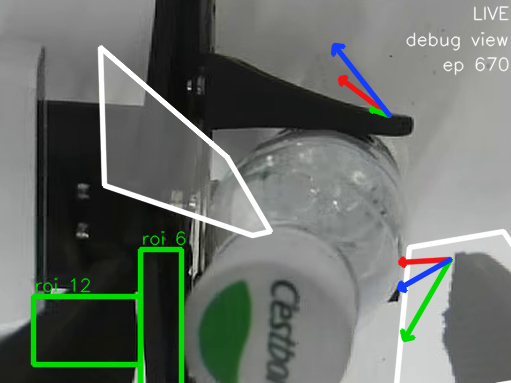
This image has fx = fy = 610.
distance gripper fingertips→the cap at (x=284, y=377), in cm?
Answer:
The distance separating the cap at (x=284, y=377) from the fingertips is 2 cm.
